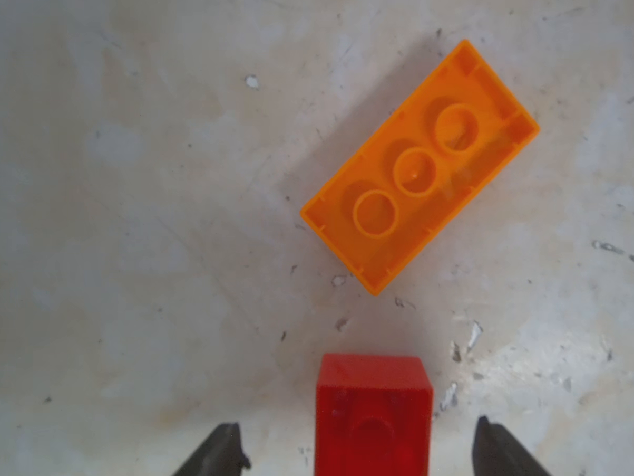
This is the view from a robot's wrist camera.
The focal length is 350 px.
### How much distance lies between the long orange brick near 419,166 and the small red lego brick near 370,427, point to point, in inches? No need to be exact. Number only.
3

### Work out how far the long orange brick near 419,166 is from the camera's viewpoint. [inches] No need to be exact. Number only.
4

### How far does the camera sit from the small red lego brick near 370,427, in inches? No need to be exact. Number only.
4

